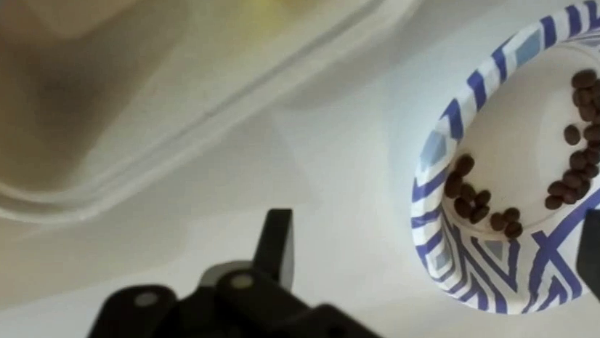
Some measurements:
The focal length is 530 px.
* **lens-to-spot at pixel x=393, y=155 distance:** 10 inches
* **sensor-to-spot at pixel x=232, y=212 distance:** 9 inches
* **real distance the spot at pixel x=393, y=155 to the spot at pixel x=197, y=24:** 4 inches
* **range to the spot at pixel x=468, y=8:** 9 inches
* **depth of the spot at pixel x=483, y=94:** 8 inches
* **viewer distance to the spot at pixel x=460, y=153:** 10 inches
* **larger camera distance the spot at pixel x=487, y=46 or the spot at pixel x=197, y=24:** The spot at pixel x=487, y=46
